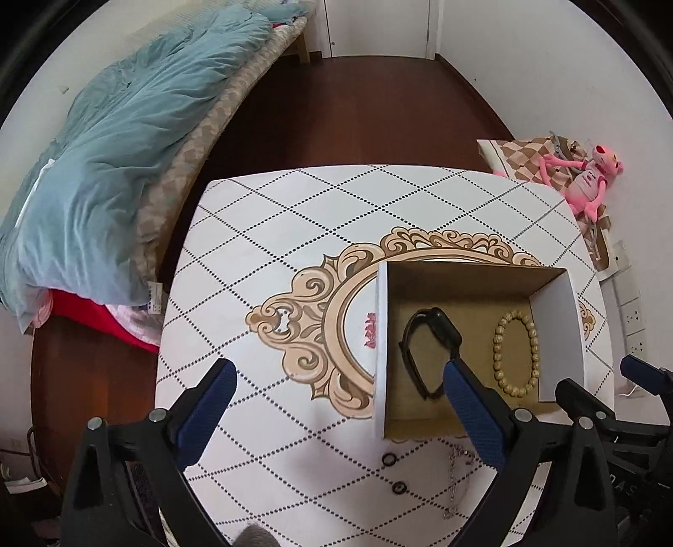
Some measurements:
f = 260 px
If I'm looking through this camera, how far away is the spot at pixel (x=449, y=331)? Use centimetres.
19.4 cm
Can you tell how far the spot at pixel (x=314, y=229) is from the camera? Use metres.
0.279 m
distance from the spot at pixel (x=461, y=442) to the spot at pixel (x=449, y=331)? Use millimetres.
108 mm
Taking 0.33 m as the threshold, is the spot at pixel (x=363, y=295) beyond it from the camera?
no
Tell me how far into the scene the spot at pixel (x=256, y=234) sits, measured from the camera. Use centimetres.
28.4 cm
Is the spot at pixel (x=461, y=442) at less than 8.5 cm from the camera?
no
